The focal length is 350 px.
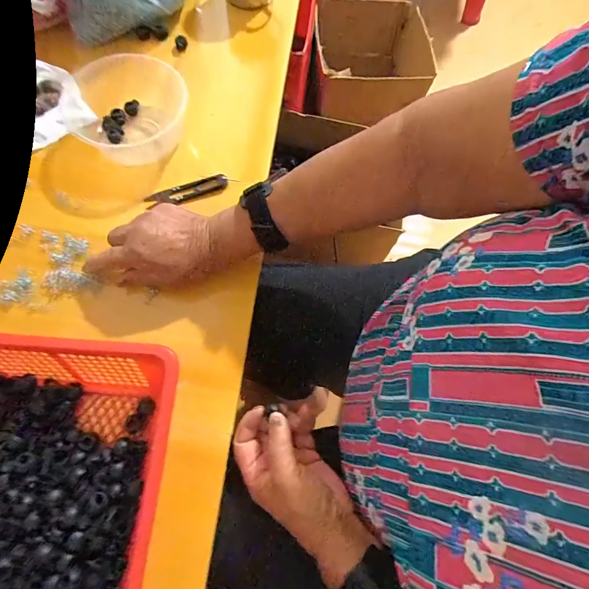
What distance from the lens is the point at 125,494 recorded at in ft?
1.013

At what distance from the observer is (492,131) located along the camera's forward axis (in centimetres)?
23.8

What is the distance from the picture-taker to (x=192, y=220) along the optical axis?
0.368 m

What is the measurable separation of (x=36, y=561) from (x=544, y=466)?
36.6cm

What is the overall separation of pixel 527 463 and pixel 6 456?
1.283ft

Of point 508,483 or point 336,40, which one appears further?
point 336,40

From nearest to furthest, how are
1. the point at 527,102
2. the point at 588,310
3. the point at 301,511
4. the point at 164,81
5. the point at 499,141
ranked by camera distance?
the point at 588,310 → the point at 527,102 → the point at 499,141 → the point at 301,511 → the point at 164,81

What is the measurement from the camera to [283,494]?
299mm

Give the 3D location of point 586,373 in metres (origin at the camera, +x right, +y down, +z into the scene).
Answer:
(0.125, 0.034, 0.150)

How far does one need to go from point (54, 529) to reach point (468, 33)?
6.260ft

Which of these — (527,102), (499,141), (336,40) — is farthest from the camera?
(336,40)

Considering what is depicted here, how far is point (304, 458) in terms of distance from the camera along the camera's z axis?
13.95 inches

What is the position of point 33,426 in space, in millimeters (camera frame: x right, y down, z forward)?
(-238, 120, 320)

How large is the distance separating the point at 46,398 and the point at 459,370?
362mm

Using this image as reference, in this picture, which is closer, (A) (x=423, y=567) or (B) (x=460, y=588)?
(B) (x=460, y=588)

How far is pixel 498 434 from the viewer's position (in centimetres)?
18.1

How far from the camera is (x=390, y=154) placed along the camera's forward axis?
0.277 metres

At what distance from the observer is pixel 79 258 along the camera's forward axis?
396 mm

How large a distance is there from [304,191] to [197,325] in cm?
18.3

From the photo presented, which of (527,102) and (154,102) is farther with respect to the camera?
(154,102)

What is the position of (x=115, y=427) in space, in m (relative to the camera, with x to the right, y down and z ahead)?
(-0.174, 0.130, 0.342)

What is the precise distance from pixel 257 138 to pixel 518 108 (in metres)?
0.628

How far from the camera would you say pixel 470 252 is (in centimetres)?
22.5
